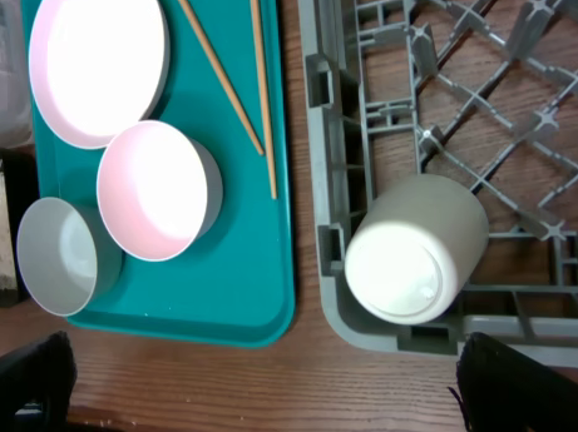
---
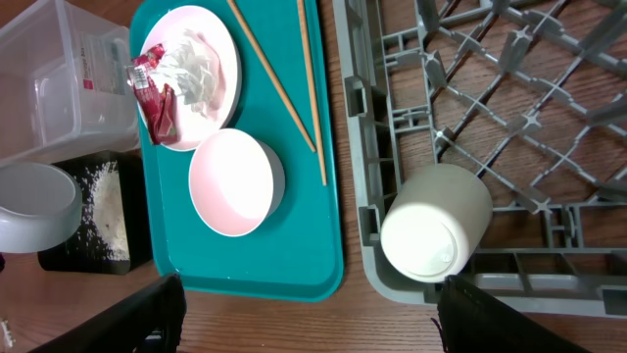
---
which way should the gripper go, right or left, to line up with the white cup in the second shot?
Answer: Right.
